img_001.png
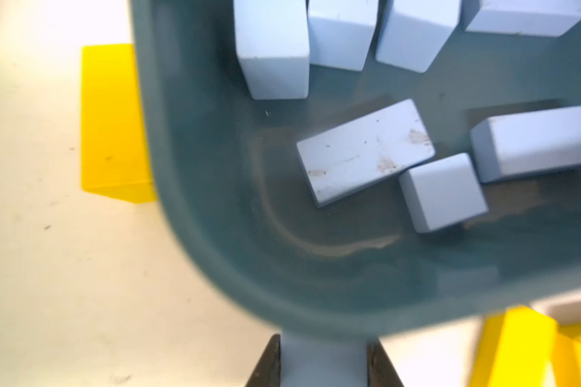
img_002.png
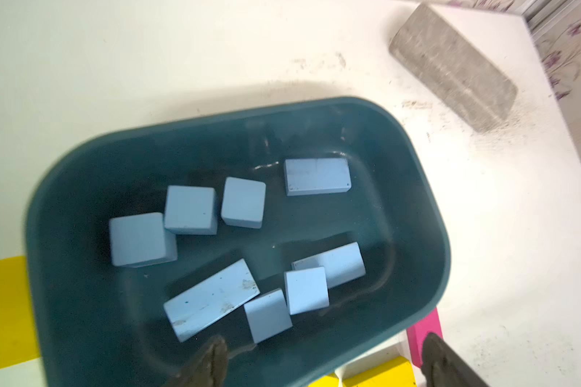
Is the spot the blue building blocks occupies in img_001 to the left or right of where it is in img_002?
right

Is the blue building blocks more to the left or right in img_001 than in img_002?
right

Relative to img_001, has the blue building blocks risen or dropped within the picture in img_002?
dropped

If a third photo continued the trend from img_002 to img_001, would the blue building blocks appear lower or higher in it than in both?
higher

